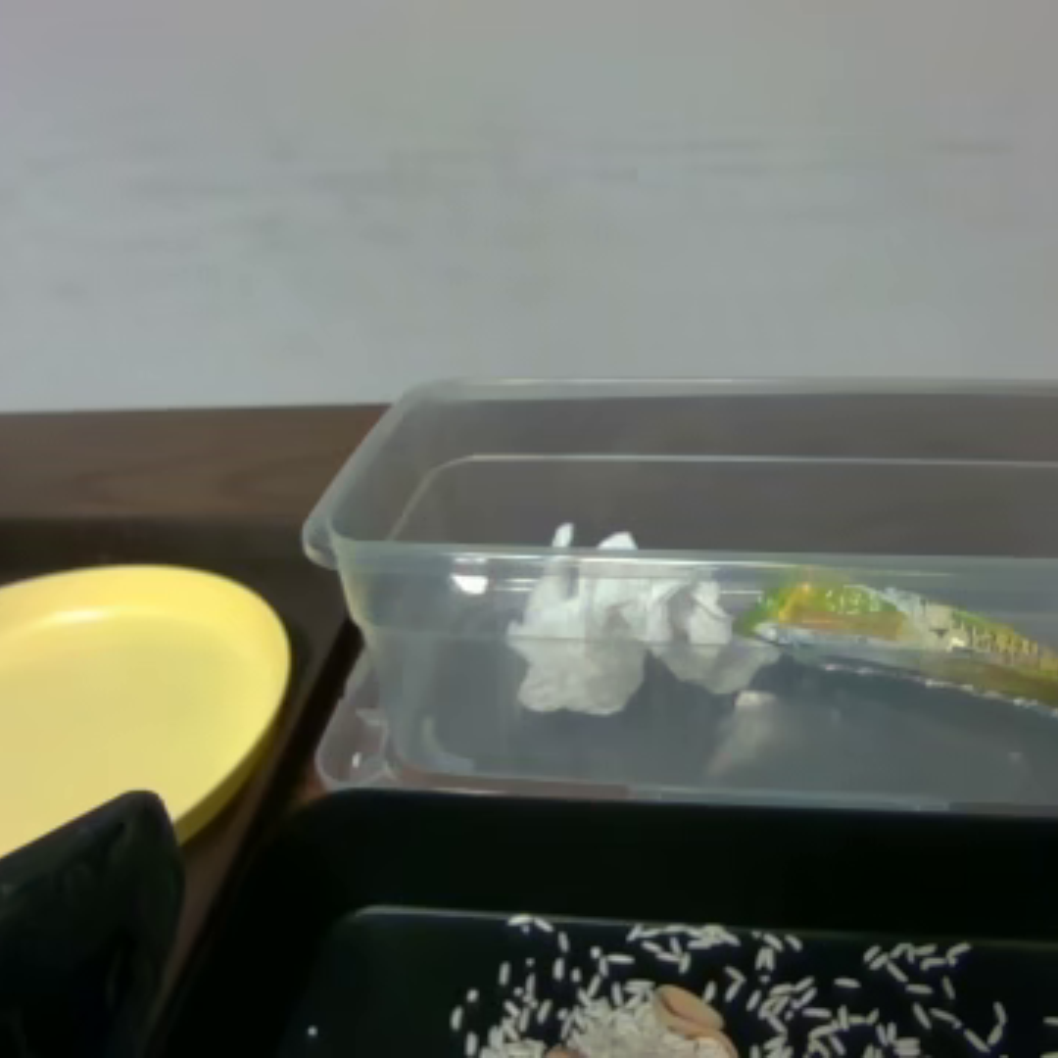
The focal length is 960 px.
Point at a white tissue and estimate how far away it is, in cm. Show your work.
Position in the image: (595, 618)
Edge pixels: (509, 636), (730, 636)
Size in pixels = 730 - 509 = 221 px
Real size ≈ 6.7 cm
Distance = focal length · real size / size in pixels = 960 · 6.7 / 221 = 29.1 cm
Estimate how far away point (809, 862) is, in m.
0.268
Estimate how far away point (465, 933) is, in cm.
27.6
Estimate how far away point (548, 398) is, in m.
0.374
